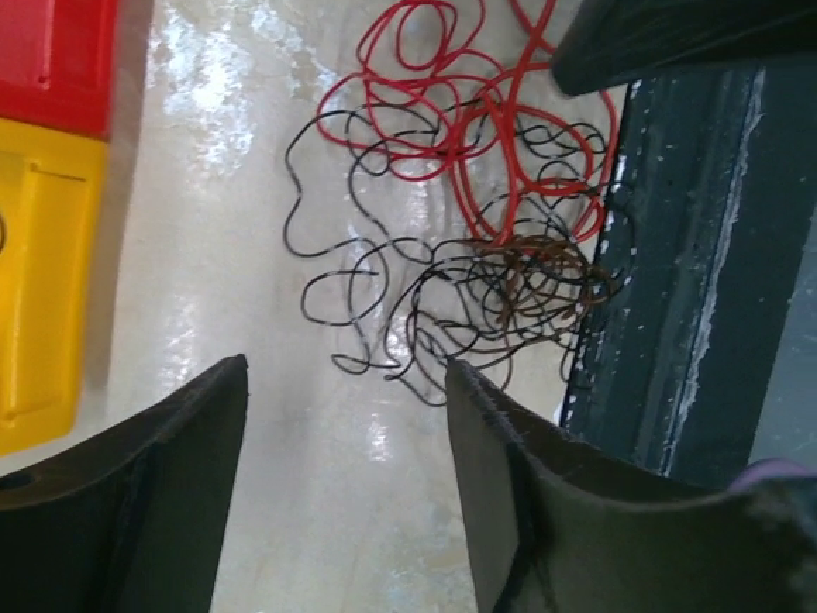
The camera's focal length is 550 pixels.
Q1. Moving forward 30 mm along where it's aimed, does the hand stay short of the yellow tray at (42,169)?
A1. yes

Q2. What is the projected distance from the fingertips to the red bin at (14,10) along the approach direction (mm)? Number only.
A2. 146

